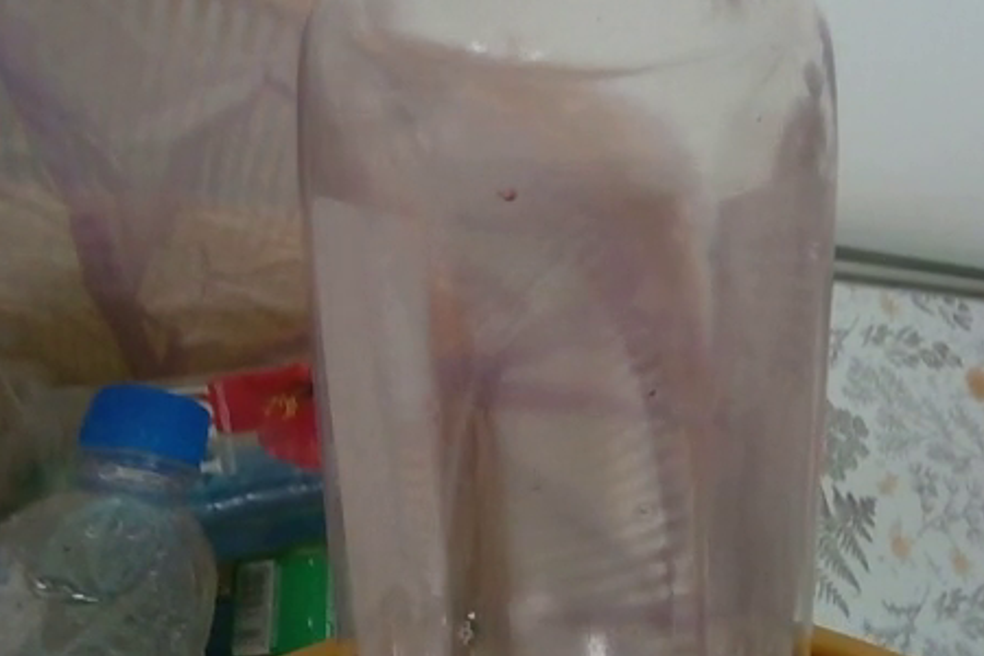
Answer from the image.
Tell me whether the bottle at 567,132 needs to go down or up in the image to reach the blue cap at 141,418.
A) up
B) down
Answer: B
When the blue cap at 141,418 is moved over to the bottle at 567,132, does it end up farther from the camera or closer to it?
A) closer
B) farther
Answer: A
To get to the bottle at 567,132, must the blue cap at 141,418 move right or left in the picture?
A) left
B) right
Answer: B
